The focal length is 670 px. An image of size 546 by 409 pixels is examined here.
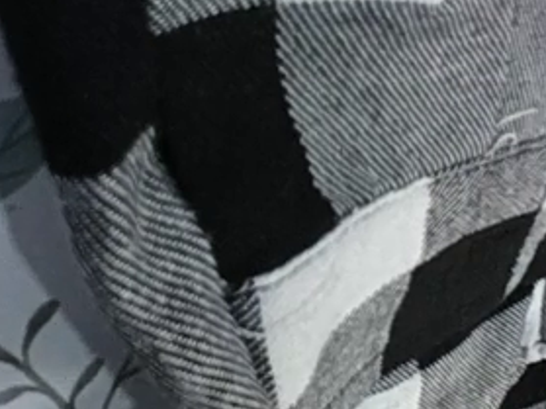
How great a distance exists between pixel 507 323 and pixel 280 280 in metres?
0.083

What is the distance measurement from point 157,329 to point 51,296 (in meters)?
0.022

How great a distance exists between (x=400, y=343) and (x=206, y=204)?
0.190 feet

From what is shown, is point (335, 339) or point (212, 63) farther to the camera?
point (335, 339)

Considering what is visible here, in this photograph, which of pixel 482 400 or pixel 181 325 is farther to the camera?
pixel 482 400

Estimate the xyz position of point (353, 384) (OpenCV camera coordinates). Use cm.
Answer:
(1.3, 3.1, 11.0)

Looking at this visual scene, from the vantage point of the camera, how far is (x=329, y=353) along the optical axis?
0.319 ft

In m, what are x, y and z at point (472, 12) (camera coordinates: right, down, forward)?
(0.027, -0.026, 0.085)

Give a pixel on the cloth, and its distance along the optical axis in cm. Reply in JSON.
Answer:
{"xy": [325, 67], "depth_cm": 7.6}

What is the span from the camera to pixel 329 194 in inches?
3.31

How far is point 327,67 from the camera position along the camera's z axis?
3.01 inches

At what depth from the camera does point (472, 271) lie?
0.393 ft

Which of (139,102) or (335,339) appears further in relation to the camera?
(335,339)

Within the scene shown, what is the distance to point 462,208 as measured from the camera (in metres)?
0.107

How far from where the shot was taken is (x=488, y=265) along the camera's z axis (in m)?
0.123

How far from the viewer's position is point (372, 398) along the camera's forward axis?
12.0cm

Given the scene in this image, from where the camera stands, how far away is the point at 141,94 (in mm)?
65

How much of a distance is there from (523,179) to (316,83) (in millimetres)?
57
